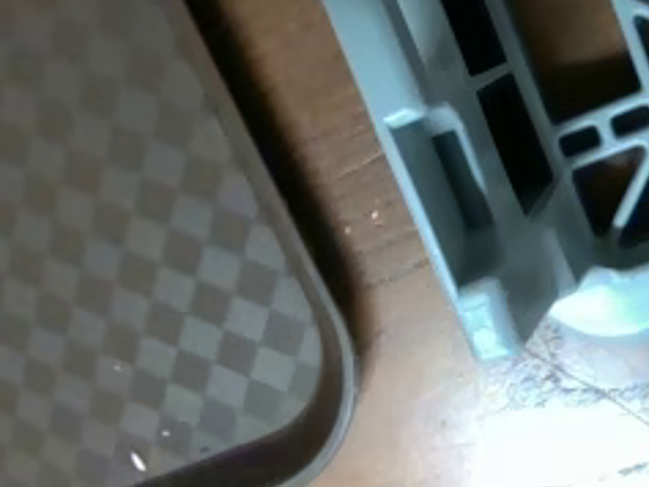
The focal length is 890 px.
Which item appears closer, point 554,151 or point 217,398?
point 554,151

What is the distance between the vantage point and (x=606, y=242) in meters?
0.221

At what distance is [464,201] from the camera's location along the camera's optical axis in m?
0.159

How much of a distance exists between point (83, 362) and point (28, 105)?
85 millimetres

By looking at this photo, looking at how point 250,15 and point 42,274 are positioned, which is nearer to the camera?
point 250,15

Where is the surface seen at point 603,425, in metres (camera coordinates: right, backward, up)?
(0.083, -0.253, -0.054)

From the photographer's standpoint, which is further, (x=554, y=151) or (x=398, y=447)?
(x=398, y=447)

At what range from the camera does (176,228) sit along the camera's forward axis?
27.8 cm

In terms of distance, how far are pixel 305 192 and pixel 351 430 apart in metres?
0.077

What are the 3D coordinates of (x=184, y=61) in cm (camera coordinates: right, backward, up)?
(-3.9, -26.4, 5.2)

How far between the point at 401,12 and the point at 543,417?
0.500 feet

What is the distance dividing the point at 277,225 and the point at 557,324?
0.284 ft

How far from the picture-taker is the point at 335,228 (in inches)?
10.37

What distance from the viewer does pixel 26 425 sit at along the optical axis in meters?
0.316

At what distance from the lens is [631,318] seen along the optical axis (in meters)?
0.213

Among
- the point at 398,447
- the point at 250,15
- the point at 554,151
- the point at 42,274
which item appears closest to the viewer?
the point at 554,151

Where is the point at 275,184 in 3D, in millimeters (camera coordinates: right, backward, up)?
(-14, -265, 17)

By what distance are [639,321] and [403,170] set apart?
0.317 feet

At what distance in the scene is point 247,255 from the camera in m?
0.273

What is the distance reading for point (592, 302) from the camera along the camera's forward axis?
0.215m

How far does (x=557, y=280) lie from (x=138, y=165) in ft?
0.475

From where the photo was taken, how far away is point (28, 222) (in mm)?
294

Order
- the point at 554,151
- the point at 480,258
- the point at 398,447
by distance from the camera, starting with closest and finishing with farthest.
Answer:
the point at 480,258 → the point at 554,151 → the point at 398,447
